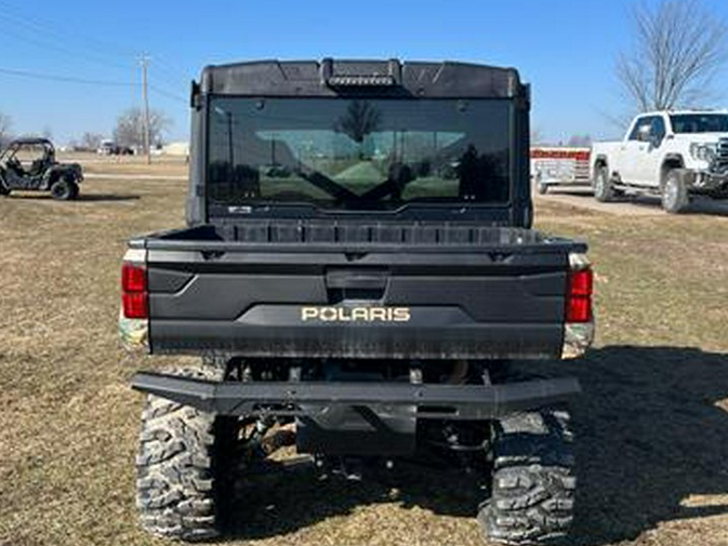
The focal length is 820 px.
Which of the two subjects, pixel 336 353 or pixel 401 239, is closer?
pixel 336 353

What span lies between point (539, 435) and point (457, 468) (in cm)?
68

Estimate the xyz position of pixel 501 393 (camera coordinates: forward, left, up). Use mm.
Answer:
(3235, -545, -477)

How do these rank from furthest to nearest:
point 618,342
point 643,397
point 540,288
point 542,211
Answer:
point 542,211 → point 618,342 → point 643,397 → point 540,288

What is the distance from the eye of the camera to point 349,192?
15.6ft

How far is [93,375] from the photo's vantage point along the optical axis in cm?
633

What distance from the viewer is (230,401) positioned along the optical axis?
3209mm

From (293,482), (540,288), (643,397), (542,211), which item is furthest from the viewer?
(542,211)

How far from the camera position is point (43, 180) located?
866 inches

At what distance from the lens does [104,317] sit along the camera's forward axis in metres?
8.43

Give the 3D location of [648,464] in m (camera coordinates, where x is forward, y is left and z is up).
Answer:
(4.75, -1.65, -1.11)

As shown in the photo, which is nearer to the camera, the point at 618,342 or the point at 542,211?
the point at 618,342

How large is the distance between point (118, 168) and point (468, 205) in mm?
49463

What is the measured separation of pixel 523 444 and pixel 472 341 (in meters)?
0.57

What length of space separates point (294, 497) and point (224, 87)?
226 centimetres

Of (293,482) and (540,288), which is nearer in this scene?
(540,288)

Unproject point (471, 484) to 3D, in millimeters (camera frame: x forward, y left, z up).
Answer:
(4375, -578, -1144)

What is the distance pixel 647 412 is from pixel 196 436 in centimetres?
347

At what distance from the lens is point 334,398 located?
10.5ft

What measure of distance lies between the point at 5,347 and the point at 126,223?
418 inches

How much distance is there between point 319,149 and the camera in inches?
184

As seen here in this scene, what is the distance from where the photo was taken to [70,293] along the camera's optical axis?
974 cm

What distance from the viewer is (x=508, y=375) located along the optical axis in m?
3.81
